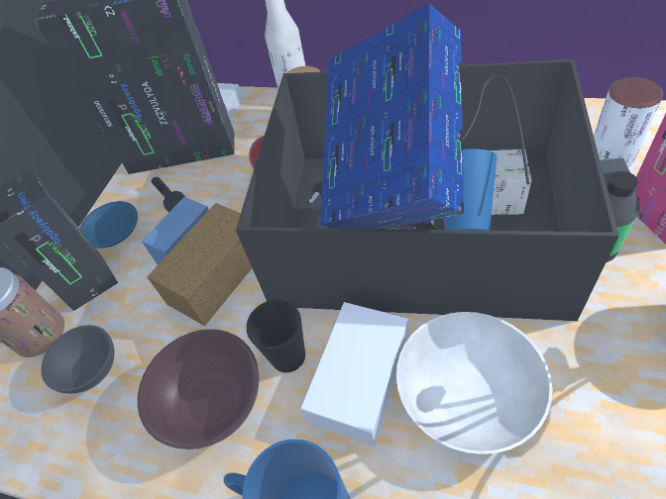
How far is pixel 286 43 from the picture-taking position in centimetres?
88.3

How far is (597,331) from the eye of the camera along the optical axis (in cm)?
63.9

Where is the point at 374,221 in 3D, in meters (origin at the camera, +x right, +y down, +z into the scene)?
(0.045, -0.031, 0.566)

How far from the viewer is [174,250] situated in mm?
710

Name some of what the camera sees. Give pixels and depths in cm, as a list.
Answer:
- mug (289, 474): 56.0 cm
- bowl (110, 224): 85.7 cm
- can (626, 118): 71.4 cm

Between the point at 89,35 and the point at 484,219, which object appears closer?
the point at 484,219

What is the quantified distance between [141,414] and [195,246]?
0.231 m

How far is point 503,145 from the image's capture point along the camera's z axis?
2.680 feet

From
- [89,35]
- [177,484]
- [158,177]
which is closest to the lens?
[177,484]

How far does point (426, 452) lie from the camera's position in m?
0.578

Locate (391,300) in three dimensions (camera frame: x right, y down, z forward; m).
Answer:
(0.076, 0.066, 0.667)

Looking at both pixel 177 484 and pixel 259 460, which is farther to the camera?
pixel 177 484

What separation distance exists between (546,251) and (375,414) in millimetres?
252

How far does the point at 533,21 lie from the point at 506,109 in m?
1.778

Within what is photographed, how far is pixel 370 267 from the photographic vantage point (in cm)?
61.5

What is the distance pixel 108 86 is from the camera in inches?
31.22

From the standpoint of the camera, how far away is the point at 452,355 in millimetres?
634

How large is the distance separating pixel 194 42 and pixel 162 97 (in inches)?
4.25
